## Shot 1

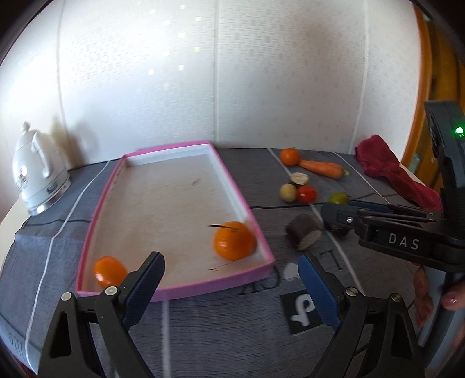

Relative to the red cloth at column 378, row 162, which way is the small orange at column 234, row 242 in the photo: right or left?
Left.
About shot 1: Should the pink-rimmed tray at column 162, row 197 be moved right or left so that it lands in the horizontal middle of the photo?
Right.
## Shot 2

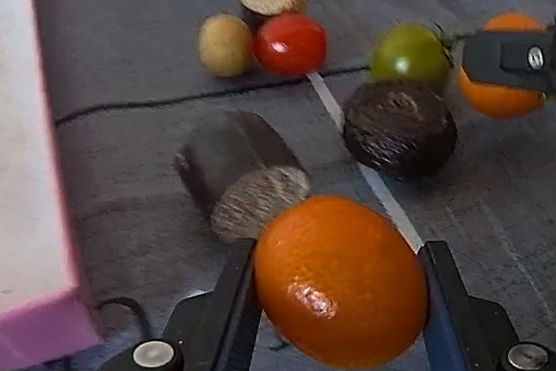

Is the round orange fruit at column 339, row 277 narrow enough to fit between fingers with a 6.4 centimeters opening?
Yes.
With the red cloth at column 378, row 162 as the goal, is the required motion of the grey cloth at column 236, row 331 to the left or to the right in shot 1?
Right.
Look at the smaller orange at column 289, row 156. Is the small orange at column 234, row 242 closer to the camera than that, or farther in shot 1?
Closer.
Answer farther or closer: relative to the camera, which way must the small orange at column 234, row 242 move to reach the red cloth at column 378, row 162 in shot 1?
Farther.
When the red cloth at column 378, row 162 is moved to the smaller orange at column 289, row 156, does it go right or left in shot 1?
Left.
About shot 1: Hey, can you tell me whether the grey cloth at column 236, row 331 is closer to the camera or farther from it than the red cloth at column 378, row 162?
Closer.
